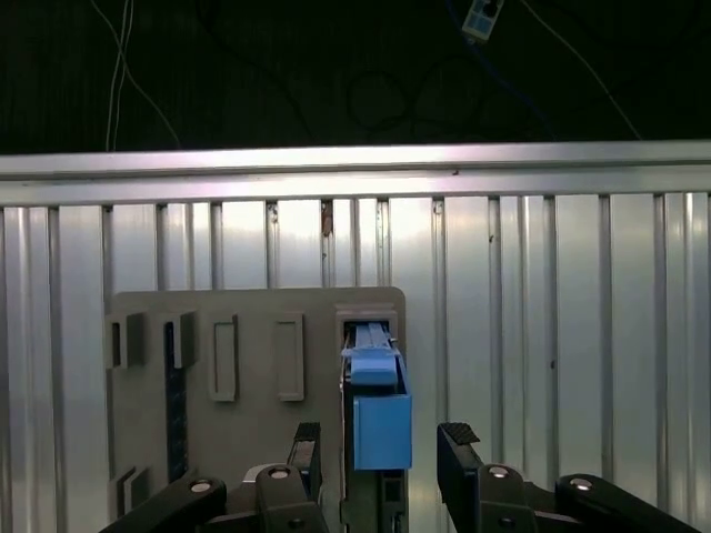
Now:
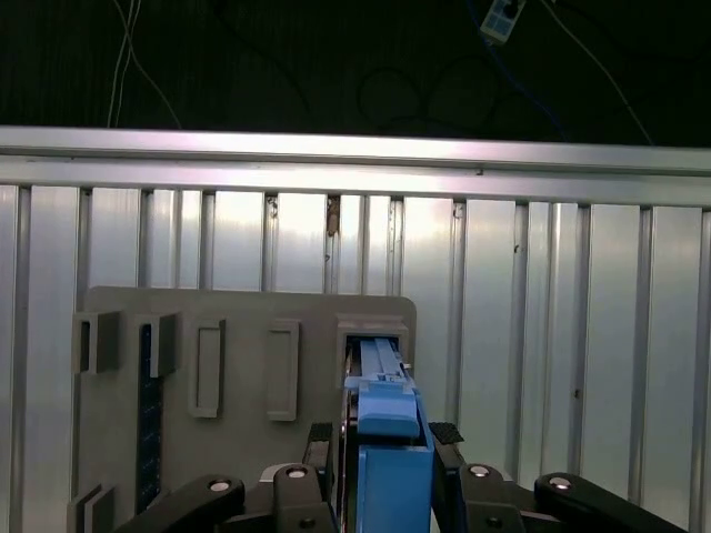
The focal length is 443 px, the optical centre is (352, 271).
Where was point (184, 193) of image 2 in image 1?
[194, 205]
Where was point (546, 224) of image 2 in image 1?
[516, 216]
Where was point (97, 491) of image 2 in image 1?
[132, 472]
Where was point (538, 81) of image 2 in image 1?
[520, 76]
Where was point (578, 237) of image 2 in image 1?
[545, 225]
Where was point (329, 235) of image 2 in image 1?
[324, 236]
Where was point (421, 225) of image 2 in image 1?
[406, 222]
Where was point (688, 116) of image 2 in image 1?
[667, 102]
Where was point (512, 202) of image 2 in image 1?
[485, 197]
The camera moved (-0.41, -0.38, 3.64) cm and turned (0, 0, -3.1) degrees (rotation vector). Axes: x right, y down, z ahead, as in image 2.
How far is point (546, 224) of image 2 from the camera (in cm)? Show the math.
In image 1: (516, 216)
Lens distortion: small
Corrected for the turn = (516, 216) rotated by (0, 0, 3.1) degrees = (519, 225)
Disparity in x = 519 - 546 = -27 px
Pixels from centre = 519 - 352 = 167 px
Depth = (focal length * move right - pixels from centre * move ahead) / disparity = (443 * (-0.41) - 167 * 3.64) / (-27) = (-181.63 - 607.88) / (-27) = -789.51 / (-27) = 29.2 cm
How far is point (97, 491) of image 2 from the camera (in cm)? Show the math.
In image 1: (132, 472)
Lens distortion: small
Corrected for the turn = (132, 472) rotated by (0, 0, 3.1) degrees = (121, 460)
Disparity in y = 460 - 491 = -31 px
Pixels from centre = 460 - 271 = 189 px
Depth = (focal length * move down - pixels from centre * move ahead) / disparity = (443 * (-0.38) - 189 * 3.64) / (-31) = (-168.34 - 687.96) / (-31) = -856.3 / (-31) = 27.6 cm
